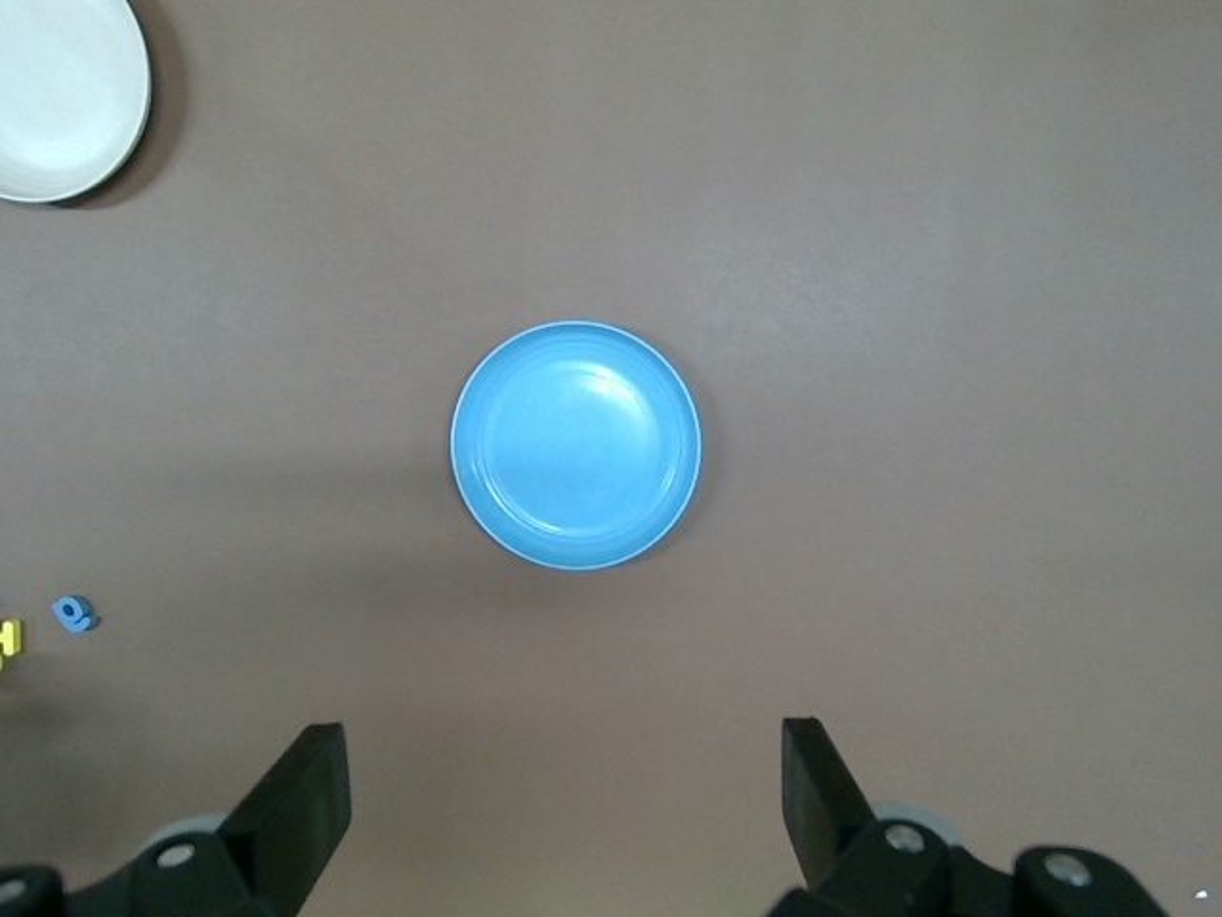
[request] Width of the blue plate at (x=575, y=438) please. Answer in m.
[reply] 0.197 m
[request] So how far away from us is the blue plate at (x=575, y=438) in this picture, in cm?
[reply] 59.9 cm
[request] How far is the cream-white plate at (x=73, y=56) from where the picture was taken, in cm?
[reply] 58.1 cm
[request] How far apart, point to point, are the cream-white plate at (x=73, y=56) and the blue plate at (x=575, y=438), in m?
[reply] 0.499 m
